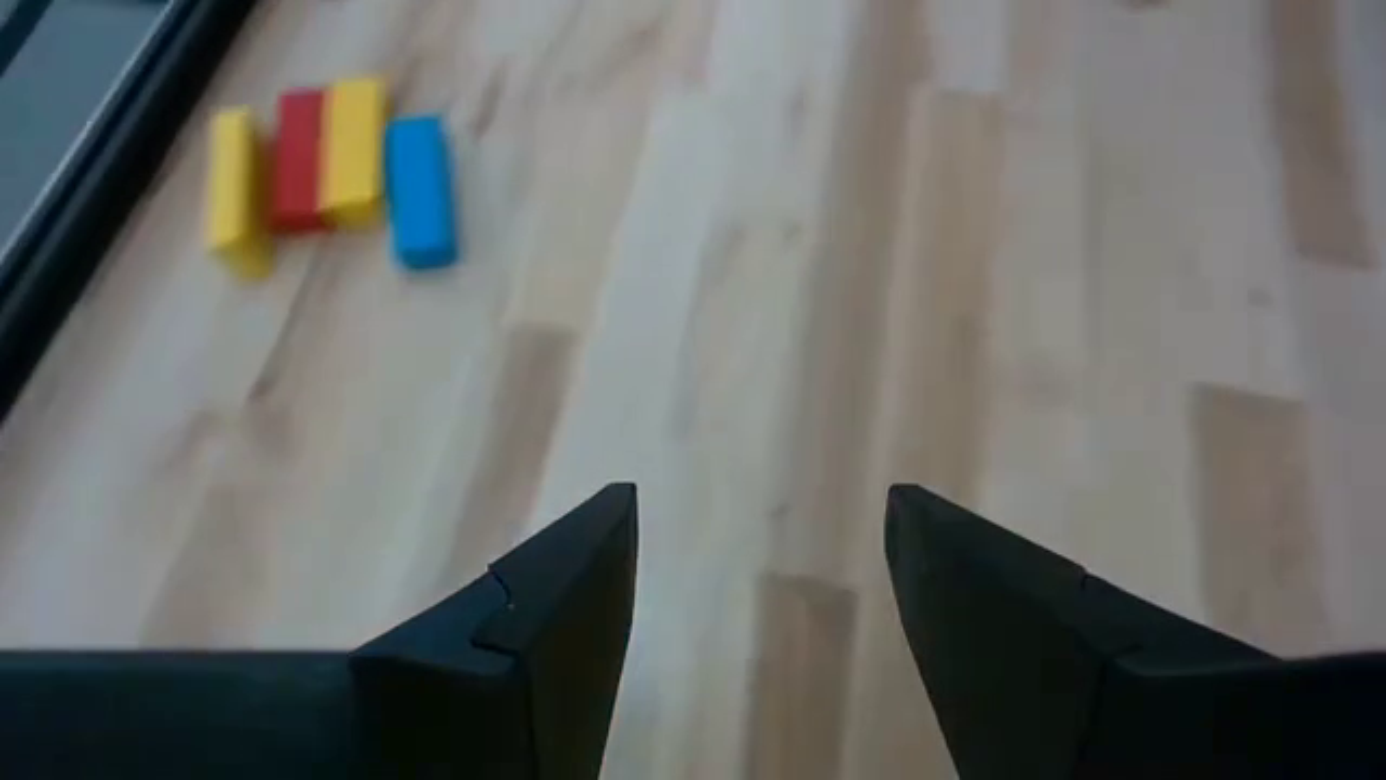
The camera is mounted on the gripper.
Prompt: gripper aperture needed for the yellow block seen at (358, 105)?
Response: 2.8 cm

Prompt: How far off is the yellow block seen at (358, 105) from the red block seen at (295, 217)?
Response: 6.3 cm

